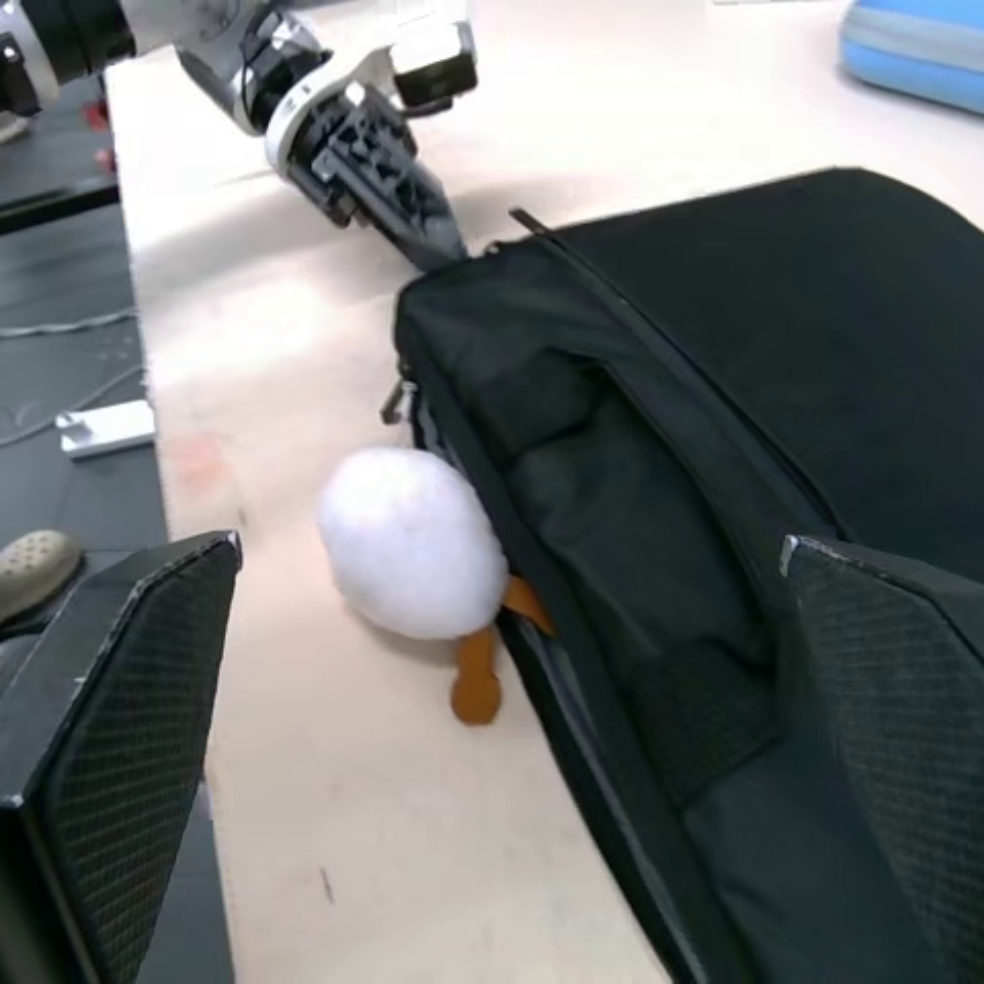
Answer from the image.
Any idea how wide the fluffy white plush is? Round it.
Approx. 6 centimetres.
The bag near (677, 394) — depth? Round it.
Approx. 30 centimetres.
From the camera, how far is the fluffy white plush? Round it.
Approx. 27 centimetres.
